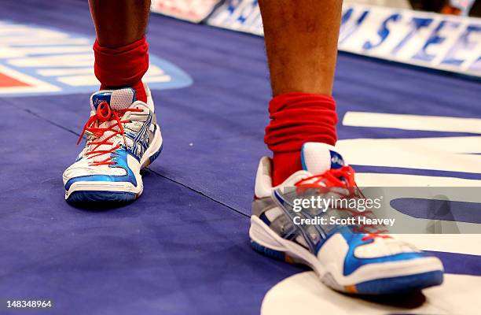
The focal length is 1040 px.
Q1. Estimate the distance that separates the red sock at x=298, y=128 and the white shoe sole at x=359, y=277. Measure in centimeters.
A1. ~24.5 cm.

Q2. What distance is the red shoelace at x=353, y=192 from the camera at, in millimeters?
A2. ~1474 mm.

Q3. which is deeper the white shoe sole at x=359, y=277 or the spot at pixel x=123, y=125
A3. The spot at pixel x=123, y=125.

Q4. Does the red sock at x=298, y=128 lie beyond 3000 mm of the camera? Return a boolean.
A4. False

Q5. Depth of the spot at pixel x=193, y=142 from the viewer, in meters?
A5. ~2.151 m.

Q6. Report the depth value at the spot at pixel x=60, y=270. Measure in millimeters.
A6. ~1421 mm.

